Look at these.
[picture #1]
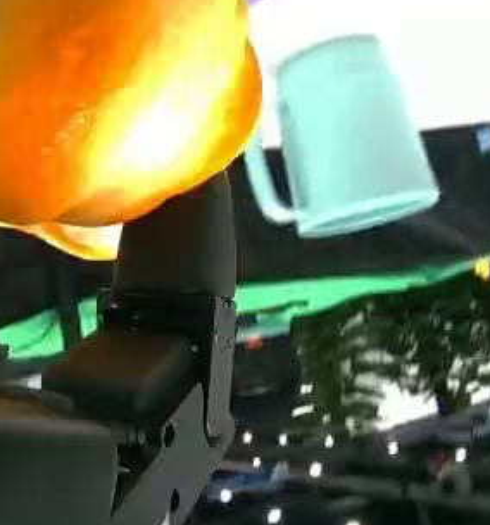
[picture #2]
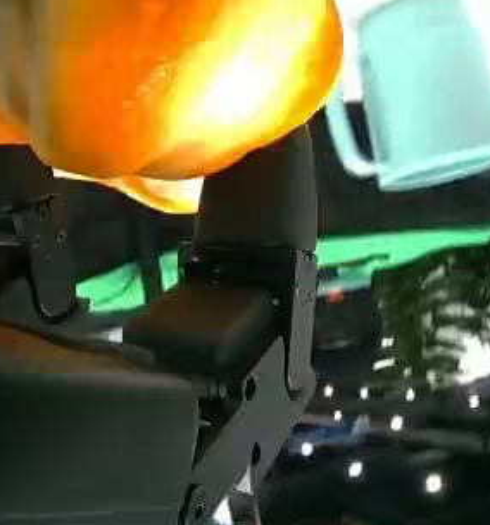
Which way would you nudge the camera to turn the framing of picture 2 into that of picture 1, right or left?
right
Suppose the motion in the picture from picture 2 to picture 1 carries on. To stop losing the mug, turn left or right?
left
